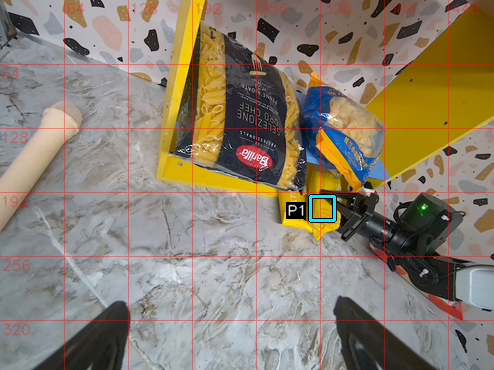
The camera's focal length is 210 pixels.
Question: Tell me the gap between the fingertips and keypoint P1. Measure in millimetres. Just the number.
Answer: 413

